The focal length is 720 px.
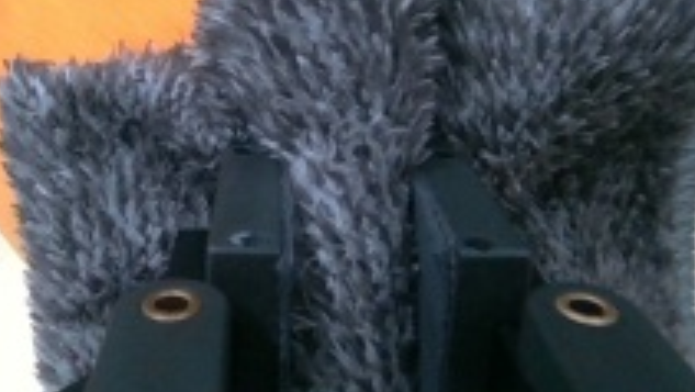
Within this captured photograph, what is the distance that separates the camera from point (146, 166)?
0.088m

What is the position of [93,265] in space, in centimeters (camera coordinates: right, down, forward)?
(-3.3, 0.9, 8.9)

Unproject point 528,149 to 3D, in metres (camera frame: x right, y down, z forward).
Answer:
(0.023, -0.006, 0.094)

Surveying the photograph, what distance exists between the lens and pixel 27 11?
0.143 metres

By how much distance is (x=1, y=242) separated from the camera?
7.57 inches

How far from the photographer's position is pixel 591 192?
0.334 ft

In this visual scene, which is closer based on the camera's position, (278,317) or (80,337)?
(278,317)

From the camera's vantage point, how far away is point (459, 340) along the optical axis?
0.252ft

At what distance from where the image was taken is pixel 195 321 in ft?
0.213

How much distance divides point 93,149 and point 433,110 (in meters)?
0.042

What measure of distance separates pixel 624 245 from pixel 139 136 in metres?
0.069

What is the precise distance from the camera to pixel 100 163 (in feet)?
0.283

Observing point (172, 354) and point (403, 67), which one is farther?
point (403, 67)

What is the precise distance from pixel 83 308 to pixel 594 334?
6.1 centimetres

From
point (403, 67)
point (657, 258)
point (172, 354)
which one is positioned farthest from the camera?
point (657, 258)

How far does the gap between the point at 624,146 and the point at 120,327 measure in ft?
0.229

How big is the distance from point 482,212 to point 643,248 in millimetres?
40

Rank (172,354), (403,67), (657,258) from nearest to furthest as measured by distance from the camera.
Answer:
(172,354) < (403,67) < (657,258)

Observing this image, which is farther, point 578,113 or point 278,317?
point 578,113

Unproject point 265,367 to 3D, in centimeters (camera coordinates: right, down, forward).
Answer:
(-0.9, 1.7, 7.4)

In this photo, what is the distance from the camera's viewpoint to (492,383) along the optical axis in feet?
0.257

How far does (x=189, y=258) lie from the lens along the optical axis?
3.24 inches

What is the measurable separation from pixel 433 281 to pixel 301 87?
0.085 ft
